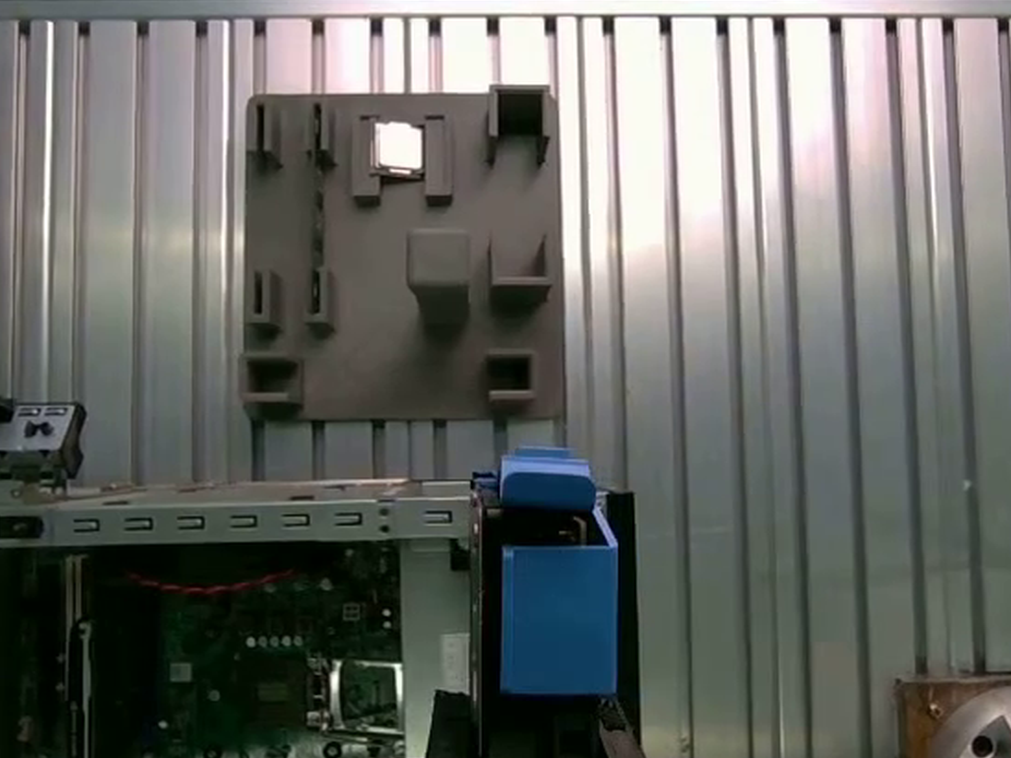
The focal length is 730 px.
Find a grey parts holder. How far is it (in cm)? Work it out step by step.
Pixel: (351, 220)
Opposite edges: (402, 94), (402, 419)
Apparent span = 419 - 94 = 325 px
Actual span ~ 21.4 cm
Distance from the camera = focal length * actual span / apparent span = 730 * 21.4 / 325 = 48.1 cm
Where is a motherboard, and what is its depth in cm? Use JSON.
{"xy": [246, 659], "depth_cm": 45.3}
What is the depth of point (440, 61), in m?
0.493
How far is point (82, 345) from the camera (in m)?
0.475
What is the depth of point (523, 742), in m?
0.130
